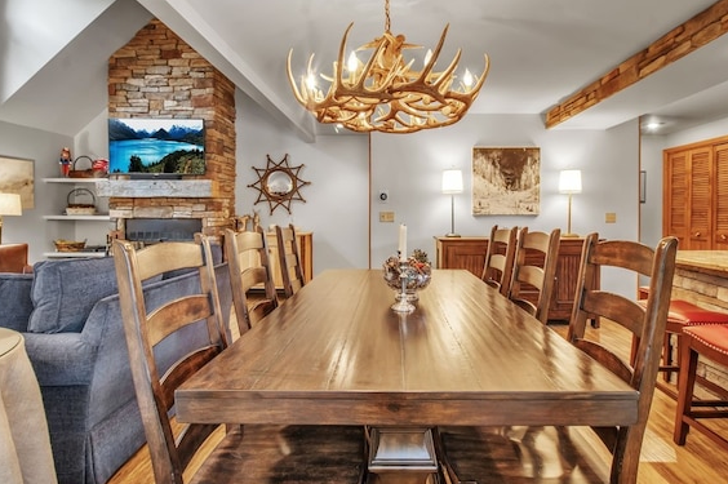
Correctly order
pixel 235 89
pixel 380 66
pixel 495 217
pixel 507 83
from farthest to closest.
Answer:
pixel 235 89, pixel 495 217, pixel 507 83, pixel 380 66

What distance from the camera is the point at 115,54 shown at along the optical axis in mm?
5273

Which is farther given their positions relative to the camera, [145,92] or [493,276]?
[145,92]

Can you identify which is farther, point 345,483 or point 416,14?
point 416,14

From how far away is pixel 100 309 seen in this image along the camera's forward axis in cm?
177

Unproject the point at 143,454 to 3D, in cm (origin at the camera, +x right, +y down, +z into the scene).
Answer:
(-104, 100, 210)

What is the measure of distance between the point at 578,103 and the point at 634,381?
13.0 ft

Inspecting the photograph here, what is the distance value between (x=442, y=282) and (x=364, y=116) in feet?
4.17

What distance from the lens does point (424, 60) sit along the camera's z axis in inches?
137

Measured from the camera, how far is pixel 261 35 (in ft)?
9.82

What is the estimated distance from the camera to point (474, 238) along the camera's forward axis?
14.9 ft

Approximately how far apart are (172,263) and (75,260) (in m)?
1.05

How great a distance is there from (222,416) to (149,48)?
5658 mm

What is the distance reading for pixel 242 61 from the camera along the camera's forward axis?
3.39 metres

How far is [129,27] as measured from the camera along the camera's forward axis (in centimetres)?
506

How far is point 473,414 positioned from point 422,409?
10cm

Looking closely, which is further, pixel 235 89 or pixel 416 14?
pixel 235 89

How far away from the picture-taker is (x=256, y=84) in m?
3.72

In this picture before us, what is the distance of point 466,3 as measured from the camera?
256cm

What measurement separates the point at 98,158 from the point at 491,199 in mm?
5329

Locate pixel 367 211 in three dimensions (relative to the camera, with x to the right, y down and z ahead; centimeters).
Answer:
(5, -46, 636)

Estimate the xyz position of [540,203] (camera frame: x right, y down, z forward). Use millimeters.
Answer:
(2092, -461, 5052)

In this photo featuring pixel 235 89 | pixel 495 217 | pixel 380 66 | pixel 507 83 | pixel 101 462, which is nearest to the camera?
pixel 101 462
